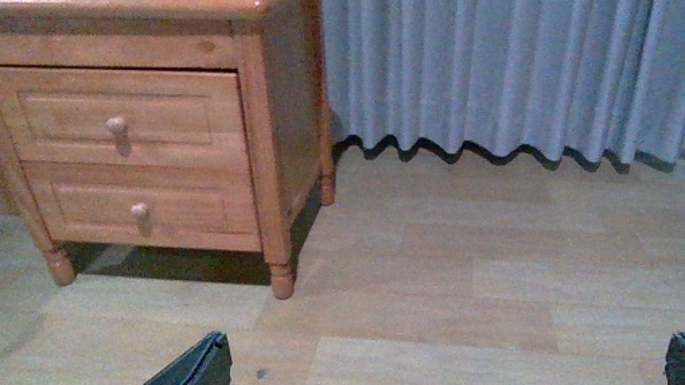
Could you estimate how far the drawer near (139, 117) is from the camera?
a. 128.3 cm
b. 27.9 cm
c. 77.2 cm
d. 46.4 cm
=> c
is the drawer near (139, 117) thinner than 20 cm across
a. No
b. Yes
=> b
